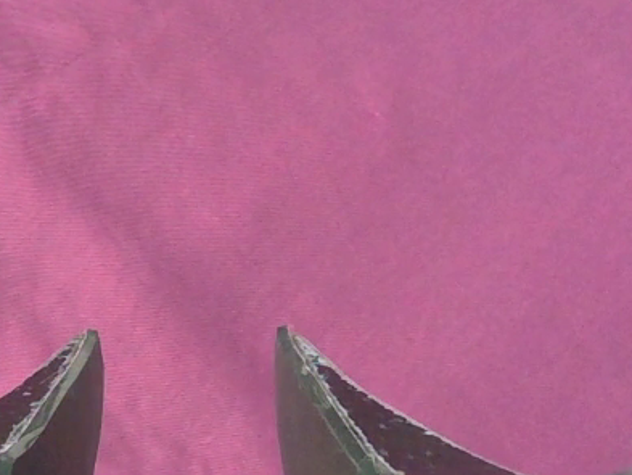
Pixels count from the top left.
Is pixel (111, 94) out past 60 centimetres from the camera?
No.

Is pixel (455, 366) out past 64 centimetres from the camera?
No.

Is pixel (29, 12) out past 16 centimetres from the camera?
Yes.

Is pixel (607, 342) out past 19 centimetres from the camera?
Yes.

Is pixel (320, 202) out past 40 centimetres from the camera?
No.

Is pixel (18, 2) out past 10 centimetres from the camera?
Yes.

